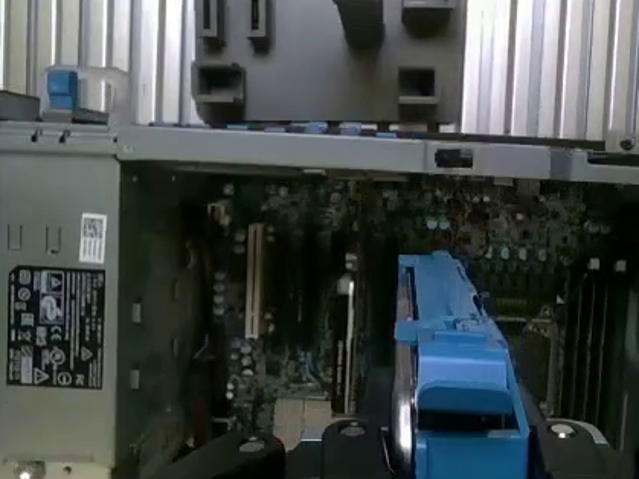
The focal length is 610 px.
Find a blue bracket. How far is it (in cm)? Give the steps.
Position in the image: (470, 464)
Edges: (417, 404), (519, 394)
Apparent size = √((519 - 417)² + (404 - 394)²) = 102 px
Physical size ≈ 2.0 cm
Distance = focal length · physical size / apparent size = 610 · 2.0 / 102 = 12.0 cm
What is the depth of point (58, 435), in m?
0.316
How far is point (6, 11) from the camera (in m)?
0.465
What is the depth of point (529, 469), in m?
0.115
